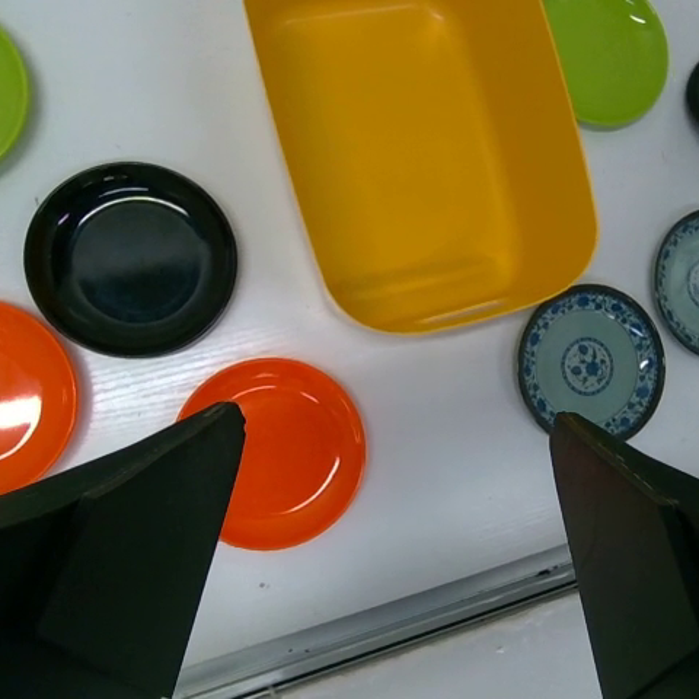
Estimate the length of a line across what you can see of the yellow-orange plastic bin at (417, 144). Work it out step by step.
Actual span ≈ 22.7 cm
Opposite edges: (292, 180), (572, 105)
Span in pixels = √((572 − 292)² + (180 − 105)²) = 290 px
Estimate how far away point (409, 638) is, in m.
0.486
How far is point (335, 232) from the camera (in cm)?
48.1
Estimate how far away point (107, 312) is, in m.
0.435
